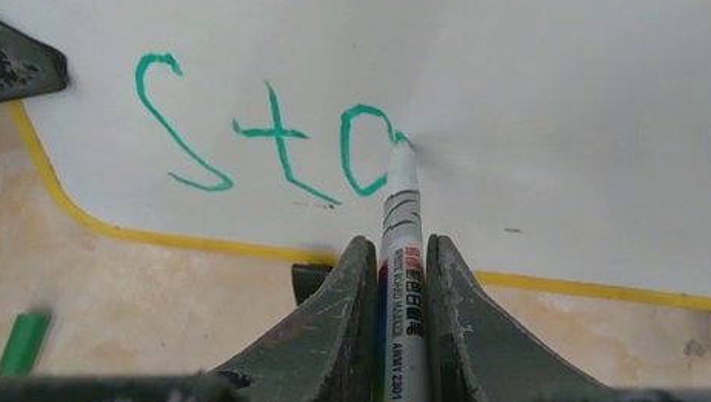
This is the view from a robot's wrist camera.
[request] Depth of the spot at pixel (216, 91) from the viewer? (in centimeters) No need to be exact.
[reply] I'd say 21 centimeters.
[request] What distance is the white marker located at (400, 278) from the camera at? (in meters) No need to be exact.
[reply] It's 0.13 meters away.
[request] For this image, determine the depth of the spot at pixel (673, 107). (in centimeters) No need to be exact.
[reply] That's 17 centimeters.
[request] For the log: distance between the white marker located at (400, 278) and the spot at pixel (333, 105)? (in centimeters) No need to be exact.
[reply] It comes to 9 centimeters.
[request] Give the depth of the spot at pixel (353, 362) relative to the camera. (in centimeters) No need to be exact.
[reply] 9 centimeters, roughly.
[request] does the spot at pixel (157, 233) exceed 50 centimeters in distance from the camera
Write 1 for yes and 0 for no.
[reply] 0
